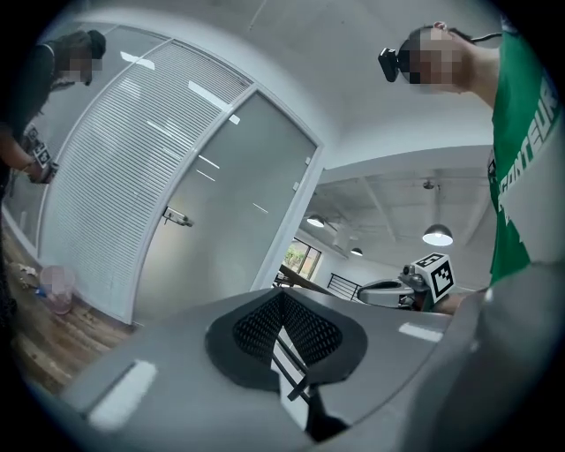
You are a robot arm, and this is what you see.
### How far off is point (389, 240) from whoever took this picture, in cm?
The depth is 461.6 centimeters.

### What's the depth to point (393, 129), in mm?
Estimated at 925 millimeters.

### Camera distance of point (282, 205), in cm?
It's about 120.1 centimeters away.

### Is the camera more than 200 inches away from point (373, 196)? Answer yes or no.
no

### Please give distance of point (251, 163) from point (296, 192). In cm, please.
They're about 49.0 centimeters apart.

